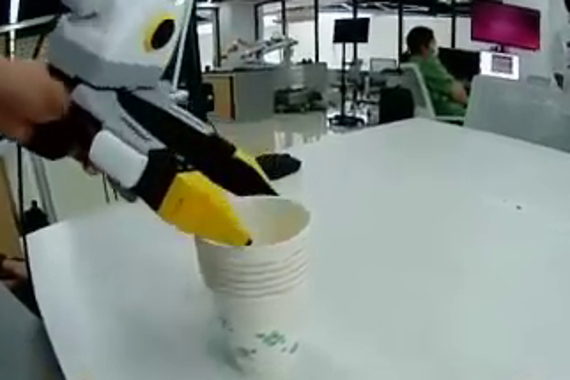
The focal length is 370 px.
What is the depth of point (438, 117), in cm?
198.4
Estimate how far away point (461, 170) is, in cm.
68.7
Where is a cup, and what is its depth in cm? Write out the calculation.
Pixel: (257, 281)
Endpoints: (207, 285), (305, 285)
Apparent span = 305 - 207 = 98 px
Real span: about 5.7 cm
Distance from the camera = focal length * real span / apparent span = 370 * 5.7 / 98 = 21.5 cm
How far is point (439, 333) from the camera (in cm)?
28.7
